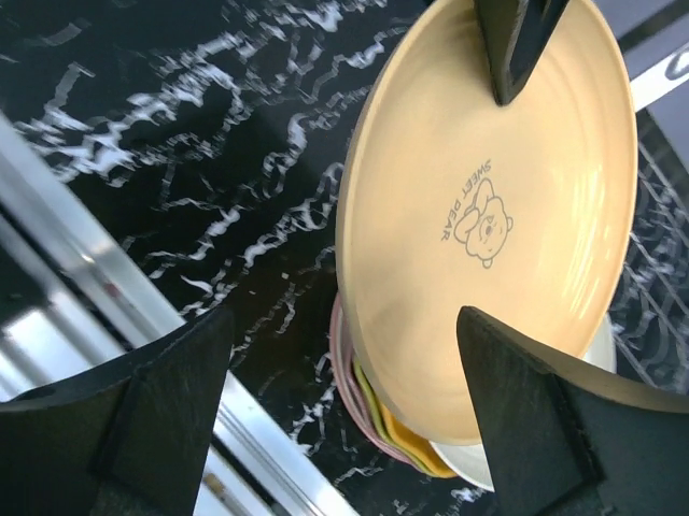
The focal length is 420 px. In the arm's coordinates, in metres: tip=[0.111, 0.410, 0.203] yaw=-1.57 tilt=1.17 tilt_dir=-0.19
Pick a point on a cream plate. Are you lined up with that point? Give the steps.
Cream plate: pixel (467, 461)
Where the gripper would land if lowered straight down: (343, 317)
Offset right in the image: about 0.142 m
Offset up in the image: about -0.079 m
Image right, in the arm's axes = (cos(yaw), sin(yaw)) = (cos(-1.57), sin(-1.57)) = (0.001, -1.000)
Image up, in the arm's axes = (-sin(yaw), cos(yaw)) = (1.000, 0.001)
Move = offset right * image right + offset up * image up = 0.142 * (0.001, -1.000) + (-0.079) * (1.000, 0.001) = (-0.079, -0.142) m
Goal = tip + move = (0.111, 0.410) + (-0.079, -0.142) = (0.032, 0.268) m
Distance to move = sqrt((-0.079)^2 + (-0.142)^2) = 0.162 m
Lined up (within 0.02 m)? 0.162 >= 0.02, so no
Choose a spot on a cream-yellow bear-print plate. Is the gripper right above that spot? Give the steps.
Cream-yellow bear-print plate: pixel (477, 203)
Where the gripper would land if lowered straight down: (343, 317)
Offset right in the image: about 0.067 m
Offset up in the image: about 0.055 m
Image right, in the arm's axes = (cos(yaw), sin(yaw)) = (cos(-1.57), sin(-1.57)) = (0.001, -1.000)
Image up, in the arm's axes = (-sin(yaw), cos(yaw)) = (1.000, 0.001)
Move = offset right * image right + offset up * image up = 0.067 * (0.001, -1.000) + 0.055 * (1.000, 0.001) = (0.055, -0.067) m
Goal = tip + move = (0.111, 0.410) + (0.055, -0.067) = (0.166, 0.343) m
Distance to move = sqrt(0.055^2 + (-0.067)^2) = 0.087 m
Lined up (within 0.02 m)? 0.087 >= 0.02, so no
